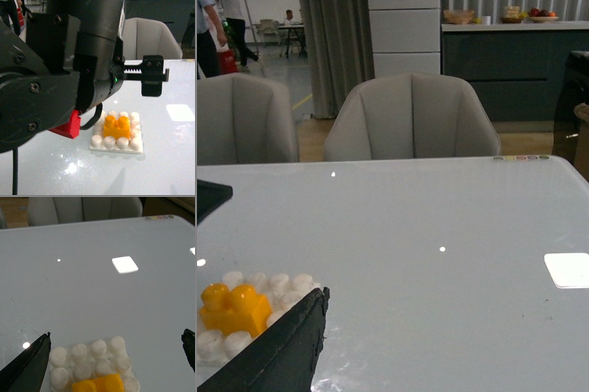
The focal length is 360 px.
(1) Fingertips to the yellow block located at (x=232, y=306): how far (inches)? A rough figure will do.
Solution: about 14 in
